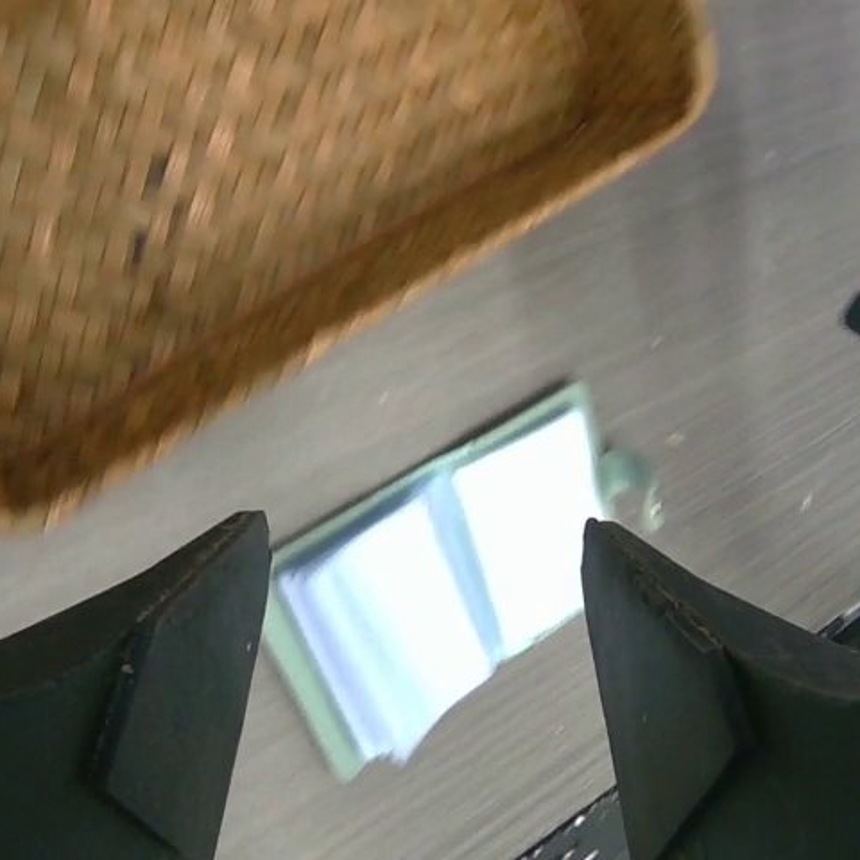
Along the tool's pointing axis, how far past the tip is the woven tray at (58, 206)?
approx. 104 mm
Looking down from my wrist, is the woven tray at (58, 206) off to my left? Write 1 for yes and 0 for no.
1
